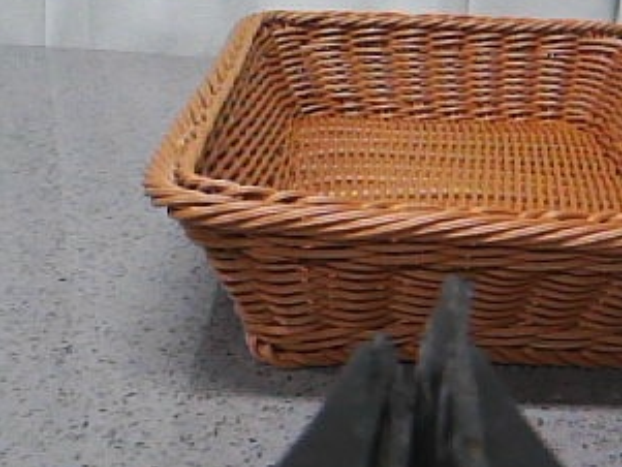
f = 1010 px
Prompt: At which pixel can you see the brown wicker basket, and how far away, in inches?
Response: (532, 282), 11.9 in

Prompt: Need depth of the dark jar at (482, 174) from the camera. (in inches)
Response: I can't answer that: there isn't a dark jar in the photo.

